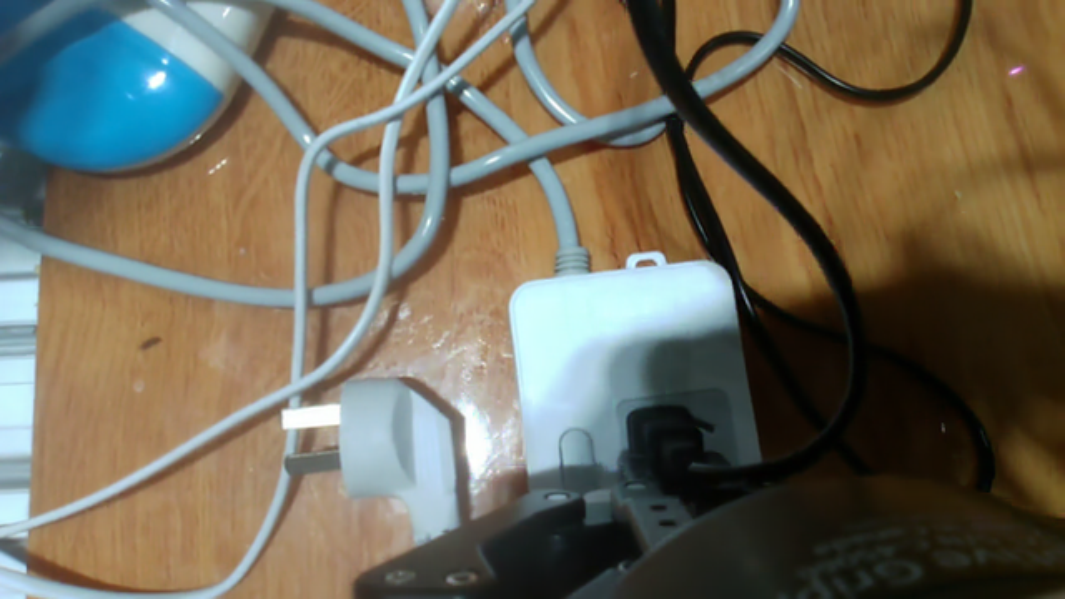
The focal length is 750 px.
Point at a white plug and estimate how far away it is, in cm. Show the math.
Pixel: (393, 456)
Edge pixels: (308, 407), (456, 487)
Span in the image = sqrt((456 - 308)^2 + (487 - 407)^2) = 168 px
Real span ≈ 5.3 cm
Depth = focal length * real span / span in the image = 750 * 5.3 / 168 = 23.7 cm
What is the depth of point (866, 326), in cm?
26.0
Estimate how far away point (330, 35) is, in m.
0.274
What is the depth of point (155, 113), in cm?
24.7
